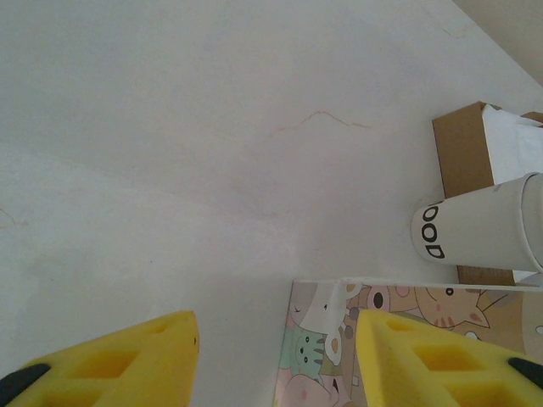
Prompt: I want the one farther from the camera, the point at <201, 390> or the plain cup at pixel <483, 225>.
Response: The farther one is the plain cup at pixel <483, 225>.

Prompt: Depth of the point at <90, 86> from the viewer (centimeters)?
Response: Roughly 21.4 centimeters.

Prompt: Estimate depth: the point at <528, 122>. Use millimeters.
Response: Somewhere near 444 millimeters.

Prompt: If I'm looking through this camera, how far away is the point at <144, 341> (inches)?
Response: 2.9 inches, roughly.

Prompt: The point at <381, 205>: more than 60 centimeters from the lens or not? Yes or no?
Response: no

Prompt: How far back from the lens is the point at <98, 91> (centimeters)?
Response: Estimated at 21.5 centimeters.

